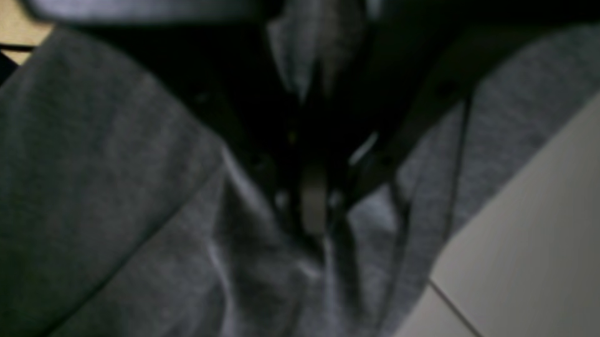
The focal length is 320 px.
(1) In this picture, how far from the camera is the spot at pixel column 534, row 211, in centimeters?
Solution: About 10.6 cm.
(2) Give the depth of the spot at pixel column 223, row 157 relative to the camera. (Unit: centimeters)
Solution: About 13.5 cm.
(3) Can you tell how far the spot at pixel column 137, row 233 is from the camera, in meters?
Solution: About 0.143 m.
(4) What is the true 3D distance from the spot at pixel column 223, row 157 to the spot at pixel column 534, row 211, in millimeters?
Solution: About 116 mm.
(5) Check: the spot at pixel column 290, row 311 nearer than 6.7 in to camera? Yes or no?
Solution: Yes.
